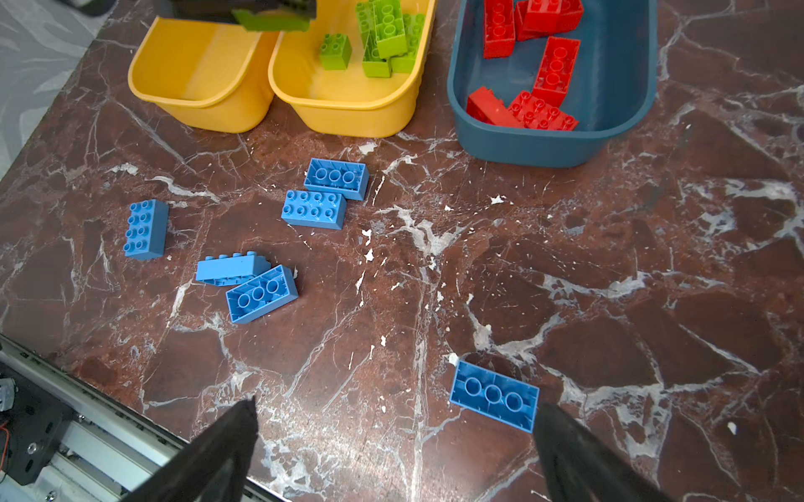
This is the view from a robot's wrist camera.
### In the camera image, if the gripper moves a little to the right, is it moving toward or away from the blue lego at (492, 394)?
toward

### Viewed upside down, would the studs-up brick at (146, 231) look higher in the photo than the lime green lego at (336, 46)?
yes

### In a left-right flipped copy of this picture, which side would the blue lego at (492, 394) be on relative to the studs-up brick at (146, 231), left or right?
left

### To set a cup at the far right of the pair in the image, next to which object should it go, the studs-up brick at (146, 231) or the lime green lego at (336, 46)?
the lime green lego

